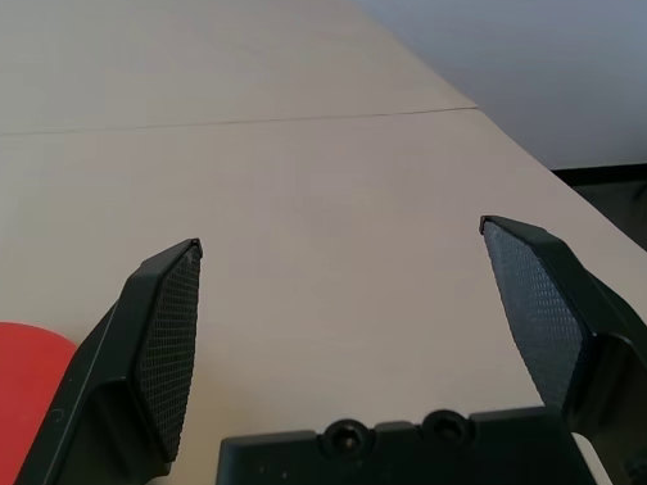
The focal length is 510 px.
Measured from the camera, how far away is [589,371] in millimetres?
86

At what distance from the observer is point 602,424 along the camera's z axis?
0.088 meters

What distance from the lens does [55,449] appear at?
0.242 ft

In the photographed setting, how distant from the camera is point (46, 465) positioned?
0.072 m

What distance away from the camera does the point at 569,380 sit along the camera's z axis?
8.9 cm

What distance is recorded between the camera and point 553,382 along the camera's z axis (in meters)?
0.095

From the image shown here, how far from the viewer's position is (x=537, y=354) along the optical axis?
10.3 cm
